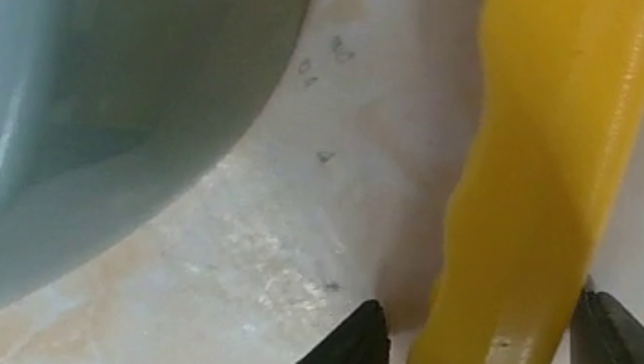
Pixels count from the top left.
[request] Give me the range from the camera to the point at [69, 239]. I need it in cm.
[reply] Approx. 11cm
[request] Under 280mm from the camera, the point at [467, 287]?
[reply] Yes
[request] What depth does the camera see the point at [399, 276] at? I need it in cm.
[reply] Approx. 15cm
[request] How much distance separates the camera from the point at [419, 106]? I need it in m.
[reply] Approx. 0.14m
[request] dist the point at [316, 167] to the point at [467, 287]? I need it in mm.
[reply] Approx. 35mm
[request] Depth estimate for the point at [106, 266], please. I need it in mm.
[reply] Approx. 159mm
